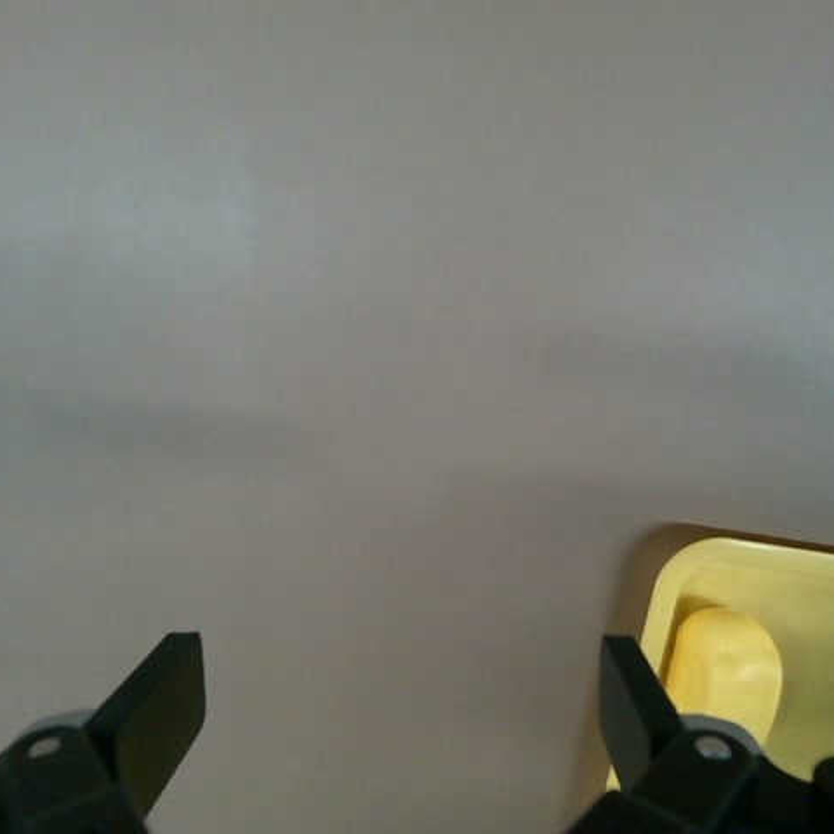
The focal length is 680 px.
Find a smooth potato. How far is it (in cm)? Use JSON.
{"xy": [721, 657], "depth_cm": 38.3}
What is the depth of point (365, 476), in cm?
41.7
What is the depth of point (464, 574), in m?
0.427
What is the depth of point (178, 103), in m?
0.376
